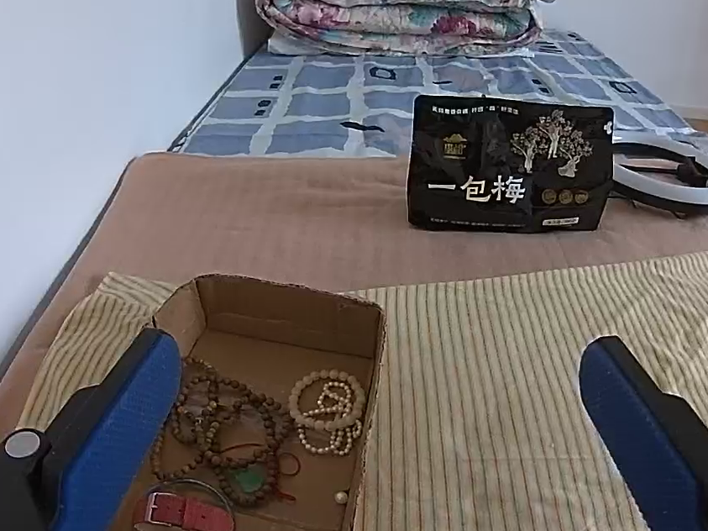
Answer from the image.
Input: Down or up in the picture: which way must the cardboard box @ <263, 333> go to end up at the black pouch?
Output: up
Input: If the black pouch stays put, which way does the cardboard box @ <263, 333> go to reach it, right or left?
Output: right
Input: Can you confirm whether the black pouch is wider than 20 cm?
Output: no
